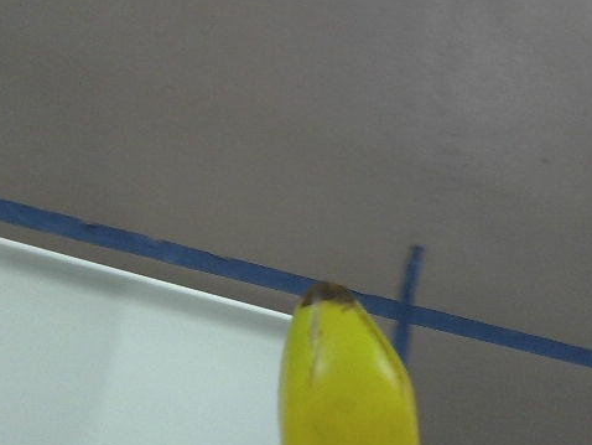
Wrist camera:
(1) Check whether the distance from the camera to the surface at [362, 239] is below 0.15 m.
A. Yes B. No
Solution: B. No
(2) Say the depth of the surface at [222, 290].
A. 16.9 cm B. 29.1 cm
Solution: B. 29.1 cm
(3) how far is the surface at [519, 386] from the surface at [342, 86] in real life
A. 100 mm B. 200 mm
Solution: B. 200 mm
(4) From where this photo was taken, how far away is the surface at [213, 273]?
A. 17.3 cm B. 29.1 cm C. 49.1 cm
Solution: B. 29.1 cm
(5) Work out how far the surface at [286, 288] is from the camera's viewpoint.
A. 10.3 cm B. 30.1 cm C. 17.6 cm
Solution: B. 30.1 cm
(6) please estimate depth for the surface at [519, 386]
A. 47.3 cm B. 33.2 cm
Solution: B. 33.2 cm
